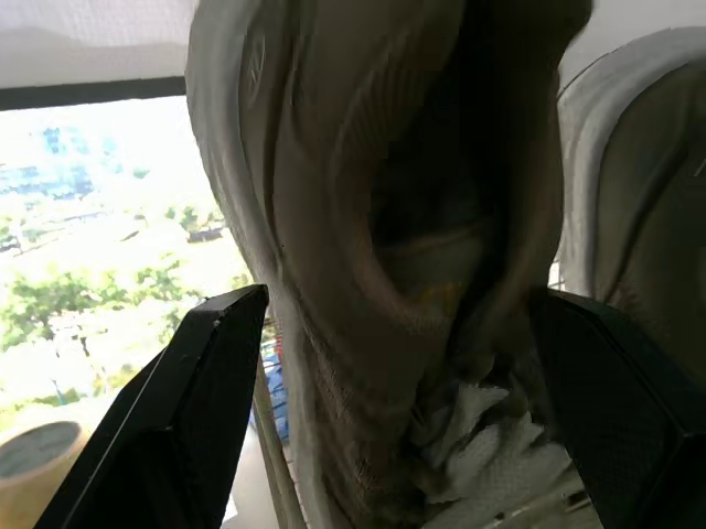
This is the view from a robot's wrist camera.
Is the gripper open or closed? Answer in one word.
Open
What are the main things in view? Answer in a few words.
Shoes, a tape roll, gripper fingers, a window
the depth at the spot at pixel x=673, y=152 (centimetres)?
15.4 cm.
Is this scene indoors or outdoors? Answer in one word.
Indoors
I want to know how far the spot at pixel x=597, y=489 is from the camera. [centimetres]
7.6 cm.
